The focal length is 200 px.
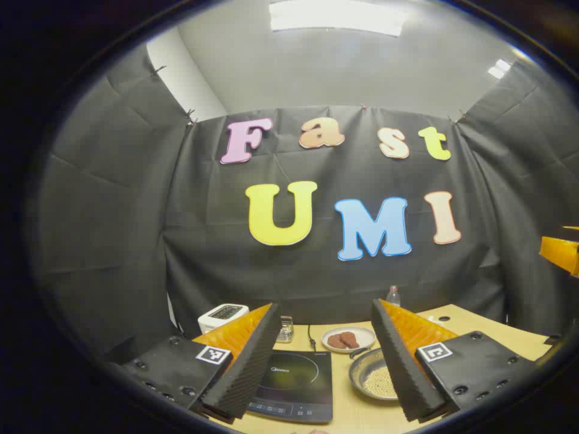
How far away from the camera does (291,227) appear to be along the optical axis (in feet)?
2.997

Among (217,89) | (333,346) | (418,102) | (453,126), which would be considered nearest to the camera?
(333,346)

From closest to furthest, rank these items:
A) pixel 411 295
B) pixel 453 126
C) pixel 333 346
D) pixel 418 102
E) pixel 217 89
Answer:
1. pixel 333 346
2. pixel 411 295
3. pixel 453 126
4. pixel 418 102
5. pixel 217 89

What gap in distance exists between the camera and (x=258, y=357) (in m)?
0.083

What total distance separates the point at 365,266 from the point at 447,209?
60.4 cm

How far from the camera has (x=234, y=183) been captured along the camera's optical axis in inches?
39.22

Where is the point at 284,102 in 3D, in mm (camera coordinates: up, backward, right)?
(1707, -2136, -138)

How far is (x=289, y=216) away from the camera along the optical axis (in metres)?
0.934

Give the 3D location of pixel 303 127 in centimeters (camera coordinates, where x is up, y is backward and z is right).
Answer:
(60.0, -102.5, 6.4)

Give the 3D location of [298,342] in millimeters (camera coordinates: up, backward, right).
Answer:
(-585, -641, 11)

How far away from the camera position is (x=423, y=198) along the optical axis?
85.0 cm

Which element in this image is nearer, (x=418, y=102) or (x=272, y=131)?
(x=272, y=131)

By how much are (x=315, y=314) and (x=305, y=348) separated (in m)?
0.245

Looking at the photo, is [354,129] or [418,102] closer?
[354,129]

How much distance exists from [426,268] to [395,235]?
27.1cm

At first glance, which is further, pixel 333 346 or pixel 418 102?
pixel 418 102

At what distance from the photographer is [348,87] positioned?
5.754 ft

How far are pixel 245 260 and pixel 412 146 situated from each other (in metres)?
1.196

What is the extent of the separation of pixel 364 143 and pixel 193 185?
1.019 m

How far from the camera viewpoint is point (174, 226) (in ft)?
3.154

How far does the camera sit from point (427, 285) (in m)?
0.743

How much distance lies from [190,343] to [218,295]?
953mm

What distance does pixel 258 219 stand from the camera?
0.930 meters
